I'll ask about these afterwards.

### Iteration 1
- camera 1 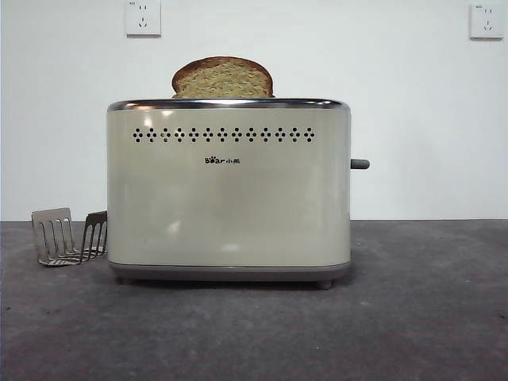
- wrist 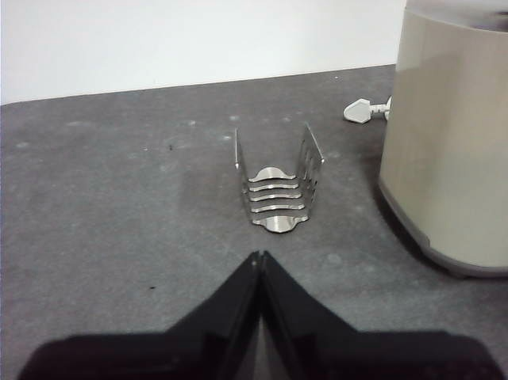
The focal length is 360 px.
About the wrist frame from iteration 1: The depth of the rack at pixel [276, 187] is 385 mm.
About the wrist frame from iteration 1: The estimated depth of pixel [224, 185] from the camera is 395 mm.

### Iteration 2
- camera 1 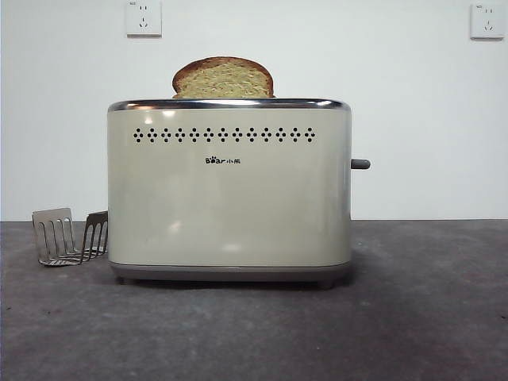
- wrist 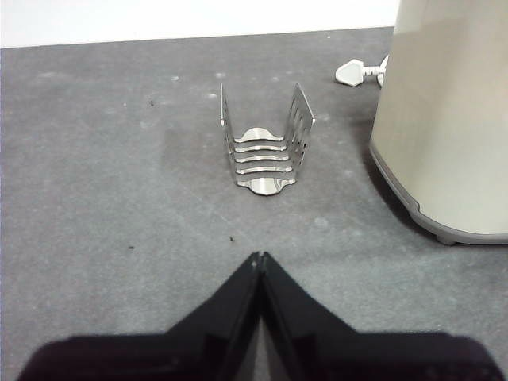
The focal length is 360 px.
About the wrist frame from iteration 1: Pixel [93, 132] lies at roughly 538 mm from the camera.
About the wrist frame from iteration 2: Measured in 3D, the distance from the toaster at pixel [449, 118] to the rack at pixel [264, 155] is 181 mm.
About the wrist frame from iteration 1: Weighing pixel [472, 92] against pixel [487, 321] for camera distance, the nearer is pixel [472, 92].
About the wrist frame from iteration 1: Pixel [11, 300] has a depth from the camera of 274 mm.
